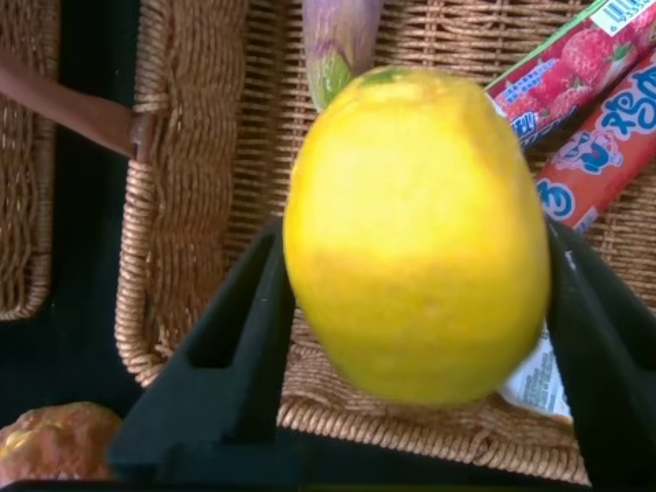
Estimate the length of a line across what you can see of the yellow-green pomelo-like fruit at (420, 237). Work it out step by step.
Physical span ≈ 5.8 cm
Opposite edges: (283, 237), (545, 237)
Span in pixels = 545 − 283 = 262 px
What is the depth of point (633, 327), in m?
0.089
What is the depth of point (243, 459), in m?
0.061
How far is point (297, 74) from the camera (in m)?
0.212
